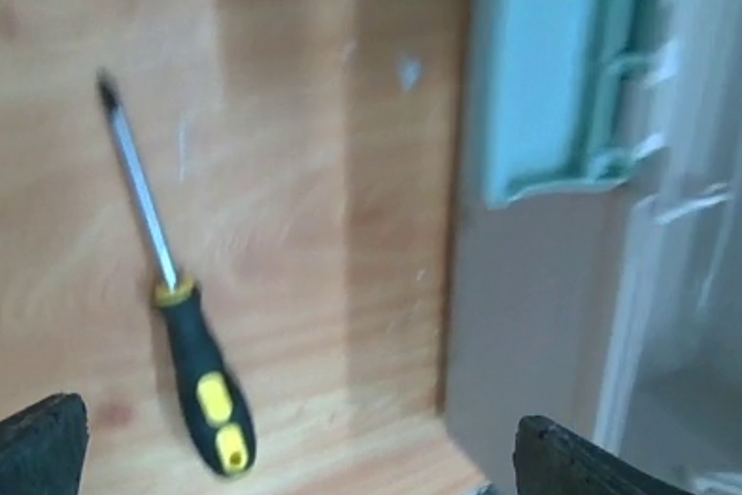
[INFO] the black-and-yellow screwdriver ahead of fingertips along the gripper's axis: 7.4cm
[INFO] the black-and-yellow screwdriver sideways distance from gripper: left by 3.4cm
